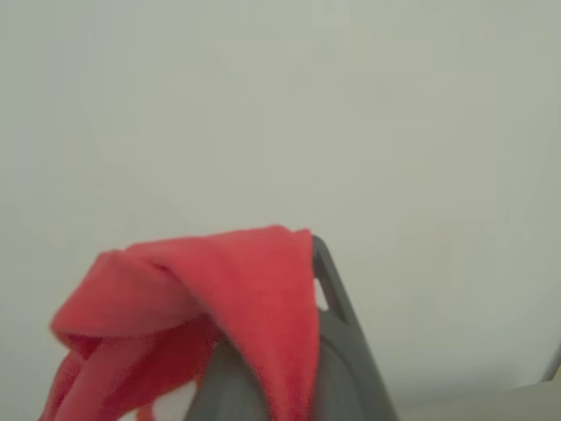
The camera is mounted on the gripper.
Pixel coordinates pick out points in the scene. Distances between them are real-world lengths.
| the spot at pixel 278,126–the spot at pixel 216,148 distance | 0.063m |
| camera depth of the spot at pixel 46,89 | 0.366m |
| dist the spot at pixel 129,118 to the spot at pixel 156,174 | 0.055m |
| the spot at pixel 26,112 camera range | 0.368m |
